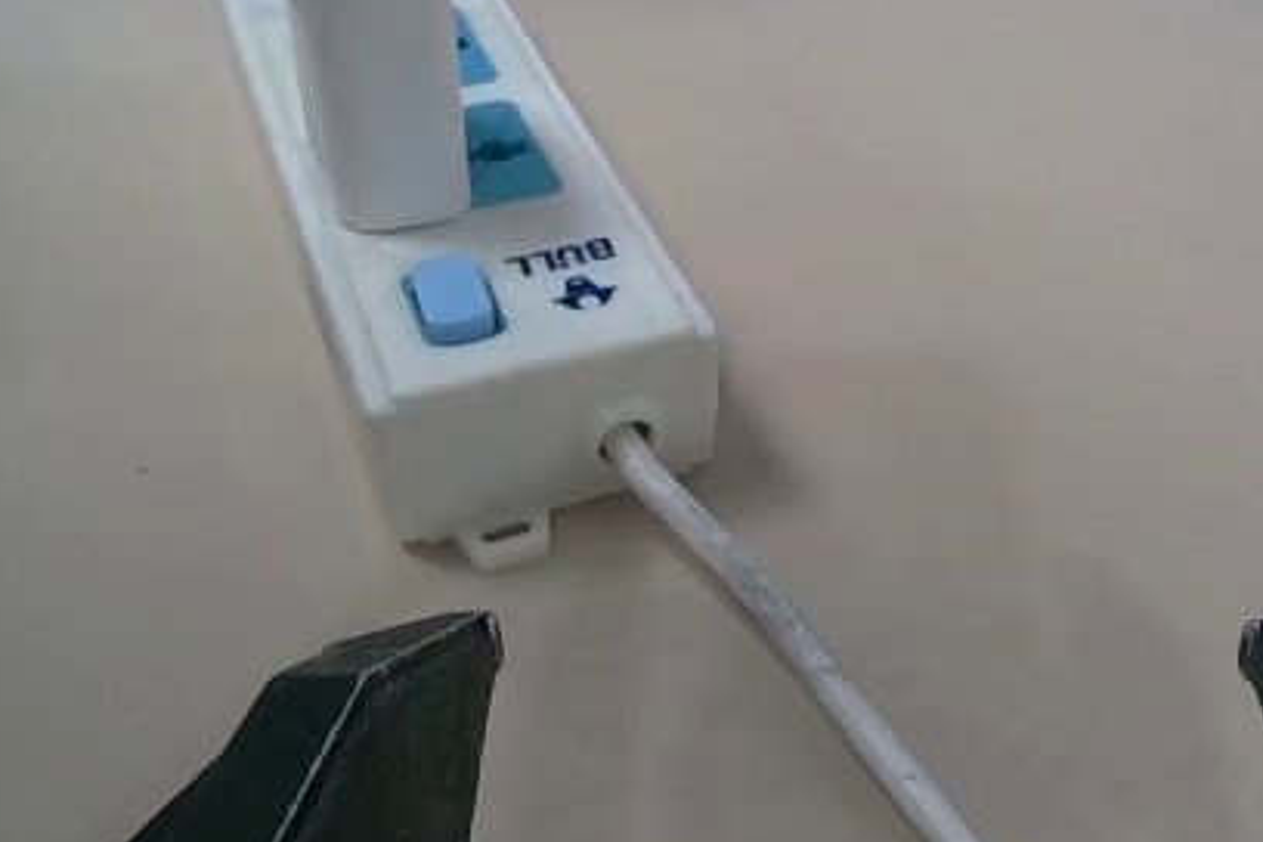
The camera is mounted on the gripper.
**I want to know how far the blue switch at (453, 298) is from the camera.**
About 16.6 cm

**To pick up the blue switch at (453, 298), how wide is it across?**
About 1.0 cm

